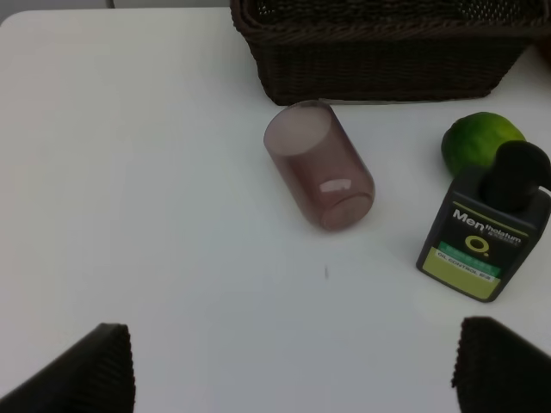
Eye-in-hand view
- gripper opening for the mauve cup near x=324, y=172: 0.06 meters
